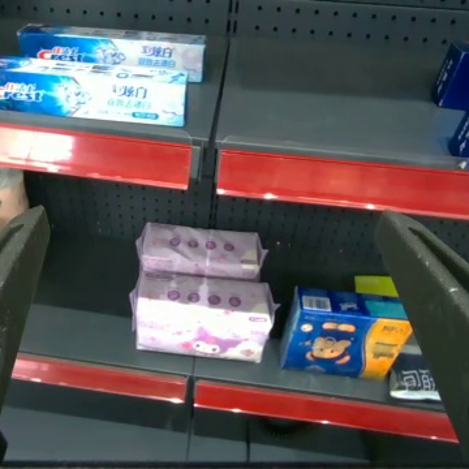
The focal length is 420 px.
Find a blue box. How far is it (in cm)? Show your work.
Location: (339, 331)
Edges: (286, 327), (407, 340)
Apparent span = sqrt((407 - 286)**2 + (340 - 327)**2) = 122 px
Actual span ~ 16.7 cm
Distance from the camera = focal length * actual span / apparent span = 420 * 16.7 / 122 = 57.5 cm
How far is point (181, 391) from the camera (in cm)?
64.3
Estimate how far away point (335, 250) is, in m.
0.791
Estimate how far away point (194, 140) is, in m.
0.375
